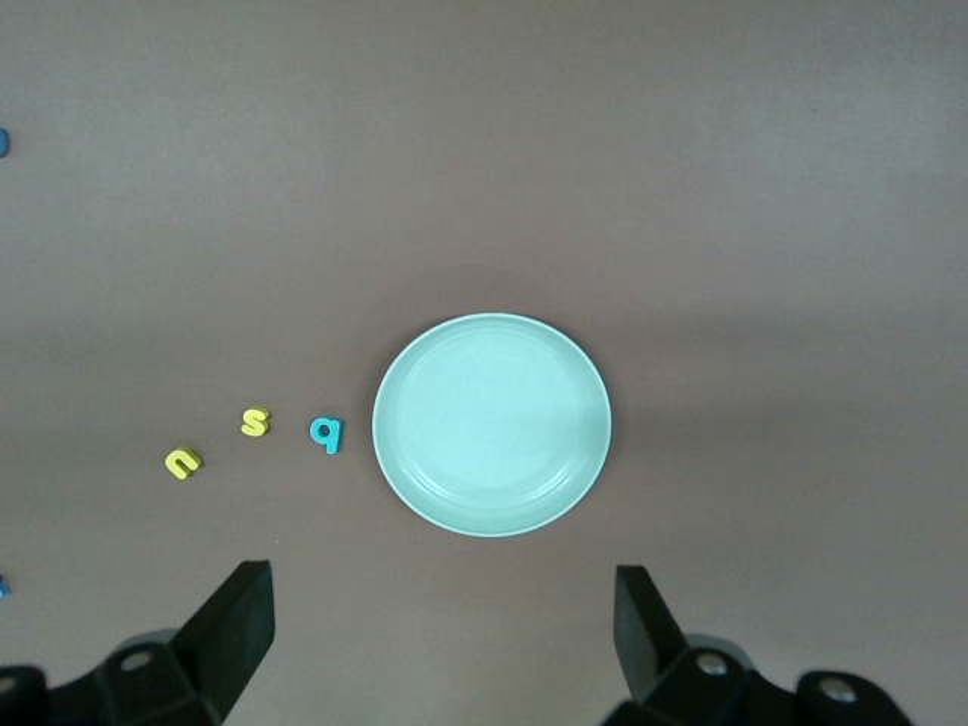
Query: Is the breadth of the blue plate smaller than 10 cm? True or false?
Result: False
